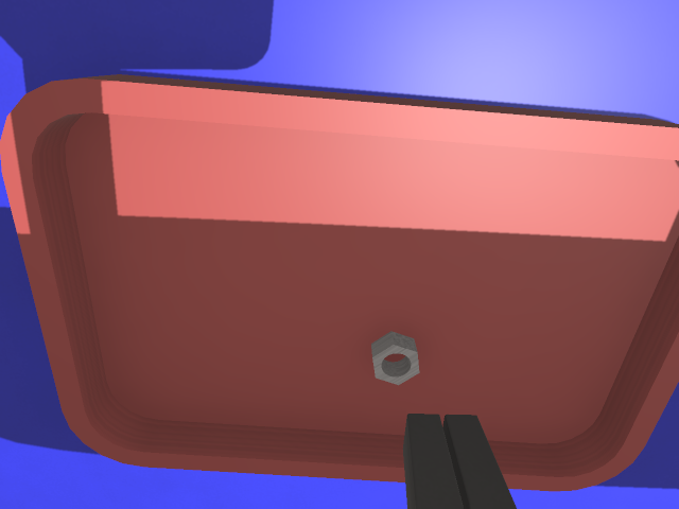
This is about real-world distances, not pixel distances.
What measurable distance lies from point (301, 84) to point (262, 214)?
3.3 cm

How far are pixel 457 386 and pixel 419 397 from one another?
1.2 cm

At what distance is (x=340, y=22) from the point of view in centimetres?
9.8

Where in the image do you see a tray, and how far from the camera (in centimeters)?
(333, 251), 11.8 centimeters

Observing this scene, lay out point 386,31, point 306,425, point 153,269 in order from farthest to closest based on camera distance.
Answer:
point 306,425 → point 153,269 → point 386,31

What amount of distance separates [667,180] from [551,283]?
3.7cm

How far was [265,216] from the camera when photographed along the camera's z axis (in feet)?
0.37

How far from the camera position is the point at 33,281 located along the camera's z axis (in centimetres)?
10.8

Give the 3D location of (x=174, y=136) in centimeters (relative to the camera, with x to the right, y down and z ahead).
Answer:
(-4.0, -2.8, 10.5)

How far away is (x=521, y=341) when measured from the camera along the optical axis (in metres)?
0.13

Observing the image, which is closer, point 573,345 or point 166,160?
point 166,160

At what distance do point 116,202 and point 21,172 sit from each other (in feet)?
0.07

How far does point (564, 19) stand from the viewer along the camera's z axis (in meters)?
0.10

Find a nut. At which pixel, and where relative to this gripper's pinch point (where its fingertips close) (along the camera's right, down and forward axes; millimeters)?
(399, 367), offset (-4, -5, 35)

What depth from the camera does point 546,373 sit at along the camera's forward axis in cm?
13.5

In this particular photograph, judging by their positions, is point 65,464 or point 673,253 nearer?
point 673,253

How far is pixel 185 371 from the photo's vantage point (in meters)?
0.14

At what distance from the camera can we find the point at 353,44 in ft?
0.33

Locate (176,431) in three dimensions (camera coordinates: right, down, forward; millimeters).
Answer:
(-52, 57, 141)
